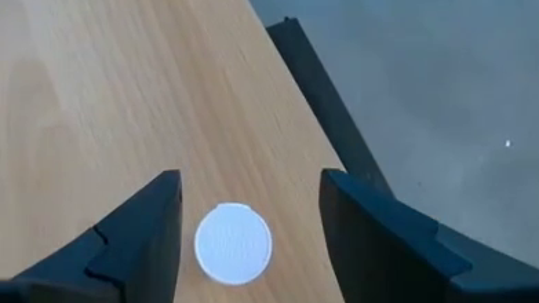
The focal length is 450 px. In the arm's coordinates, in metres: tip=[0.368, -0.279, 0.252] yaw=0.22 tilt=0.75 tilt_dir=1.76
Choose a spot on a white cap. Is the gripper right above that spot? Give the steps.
White cap: pixel (232, 234)
Where the gripper would land: (244, 218)
Error right in the image ≈ -0.004 m
Error up in the image ≈ -0.005 m
Image right, in the arm's axes = (cos(yaw), sin(yaw)) = (cos(0.22), sin(0.22)) = (0.976, 0.218)
Image up, in the arm's axes = (-sin(yaw), cos(yaw)) = (-0.218, 0.976)
Move = error right × image right + error up × image up = -0.004 × (0.976, 0.218) + (-0.005) × (-0.218, 0.976) = (-0.003, -0.006) m
Target = tip + move = (0.368, -0.279) + (-0.003, -0.006) = (0.365, -0.285) m
Length of the move = √((-0.003)² + (-0.006)²) = 0.007 m
Lined up (within 0.02 m)? 0.007 < 0.02, so yes
